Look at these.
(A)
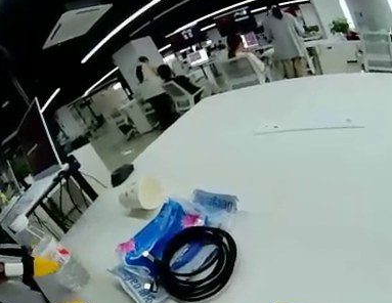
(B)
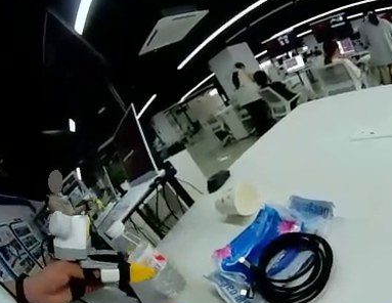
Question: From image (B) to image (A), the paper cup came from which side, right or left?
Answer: Right.

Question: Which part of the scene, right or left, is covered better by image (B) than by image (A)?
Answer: Left.

